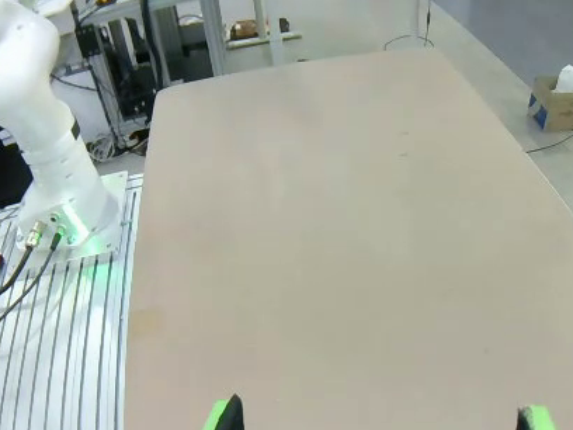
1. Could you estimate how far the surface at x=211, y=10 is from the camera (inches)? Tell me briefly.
Along the camera's viewing axis, the surface at x=211, y=10 is 88.3 in out.
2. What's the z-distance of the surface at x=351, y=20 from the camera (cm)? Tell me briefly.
The surface at x=351, y=20 is at a depth of 347.6 cm.
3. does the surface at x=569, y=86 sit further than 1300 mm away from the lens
yep
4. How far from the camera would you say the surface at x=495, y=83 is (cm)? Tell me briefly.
The surface at x=495, y=83 lies at roughly 268.2 cm from the camera.
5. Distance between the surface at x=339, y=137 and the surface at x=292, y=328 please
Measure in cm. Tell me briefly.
Straight-line distance, the surface at x=339, y=137 to the surface at x=292, y=328: 37.4 cm.
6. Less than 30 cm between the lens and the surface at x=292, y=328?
nope
